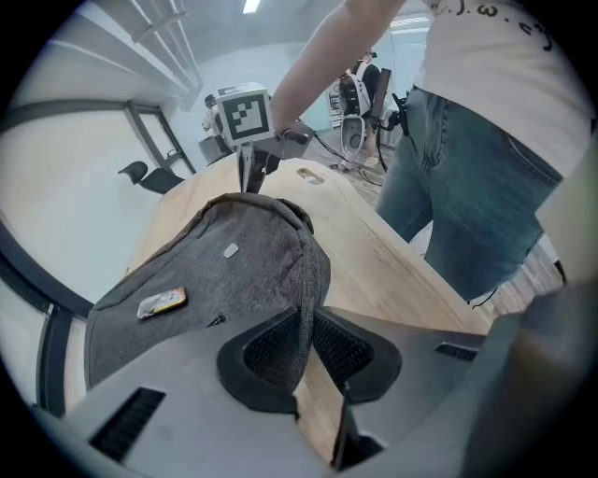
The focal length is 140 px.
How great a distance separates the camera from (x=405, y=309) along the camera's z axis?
0.123 metres

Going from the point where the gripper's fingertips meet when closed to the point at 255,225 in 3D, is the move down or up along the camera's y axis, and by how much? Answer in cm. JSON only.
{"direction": "up", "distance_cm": 7.1}

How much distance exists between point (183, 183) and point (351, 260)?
3.071 feet

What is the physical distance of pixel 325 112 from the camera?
2.834 metres

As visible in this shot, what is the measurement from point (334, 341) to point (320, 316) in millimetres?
20

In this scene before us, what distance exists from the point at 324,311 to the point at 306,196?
23.6cm

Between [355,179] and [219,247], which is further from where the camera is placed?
[355,179]

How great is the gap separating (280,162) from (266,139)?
295 mm

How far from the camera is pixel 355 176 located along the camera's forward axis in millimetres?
1718

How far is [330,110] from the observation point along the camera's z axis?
110.82 inches

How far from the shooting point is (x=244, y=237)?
185 mm

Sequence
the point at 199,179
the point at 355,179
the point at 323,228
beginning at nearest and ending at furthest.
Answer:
the point at 323,228, the point at 199,179, the point at 355,179

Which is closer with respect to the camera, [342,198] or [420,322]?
[420,322]

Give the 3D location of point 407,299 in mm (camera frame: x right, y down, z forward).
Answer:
(119, 68, 129)

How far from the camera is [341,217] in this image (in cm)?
22.7

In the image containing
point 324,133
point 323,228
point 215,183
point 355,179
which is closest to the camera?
point 323,228

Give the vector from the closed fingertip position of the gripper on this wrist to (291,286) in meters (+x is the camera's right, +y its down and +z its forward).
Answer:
(-0.017, -0.006, 0.026)

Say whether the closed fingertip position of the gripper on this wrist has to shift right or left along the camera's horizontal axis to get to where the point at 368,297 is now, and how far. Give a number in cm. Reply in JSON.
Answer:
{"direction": "right", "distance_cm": 6.7}

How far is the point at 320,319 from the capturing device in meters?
0.090

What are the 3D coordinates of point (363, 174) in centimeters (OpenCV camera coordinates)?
(84.7, -87.3, 173.0)

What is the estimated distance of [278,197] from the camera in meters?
0.304

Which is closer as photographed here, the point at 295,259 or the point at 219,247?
the point at 295,259

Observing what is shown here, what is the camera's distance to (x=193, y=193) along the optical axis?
46.7cm

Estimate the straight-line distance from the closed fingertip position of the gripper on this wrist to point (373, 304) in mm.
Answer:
77

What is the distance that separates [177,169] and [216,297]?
239.7cm

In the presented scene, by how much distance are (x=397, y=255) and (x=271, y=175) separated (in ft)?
1.234

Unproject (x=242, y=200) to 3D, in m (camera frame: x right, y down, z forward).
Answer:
(-0.097, -0.063, 0.218)
